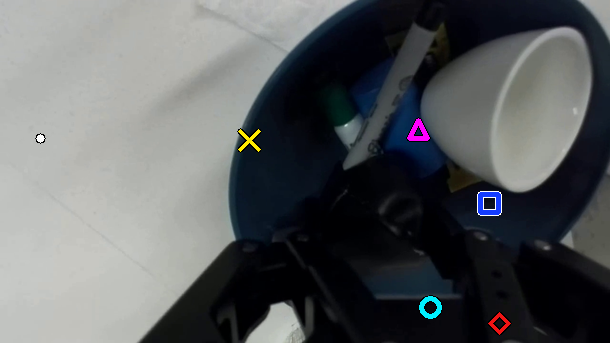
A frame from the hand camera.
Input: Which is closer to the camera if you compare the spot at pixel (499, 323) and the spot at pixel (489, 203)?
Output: spot at pixel (499, 323)
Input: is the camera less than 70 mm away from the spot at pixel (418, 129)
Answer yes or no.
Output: No.
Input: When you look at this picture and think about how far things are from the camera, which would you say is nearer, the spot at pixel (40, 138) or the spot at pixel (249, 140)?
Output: spot at pixel (249, 140)
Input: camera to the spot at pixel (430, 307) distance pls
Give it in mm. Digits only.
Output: 93
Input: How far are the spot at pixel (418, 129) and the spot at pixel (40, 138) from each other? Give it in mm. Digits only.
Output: 191
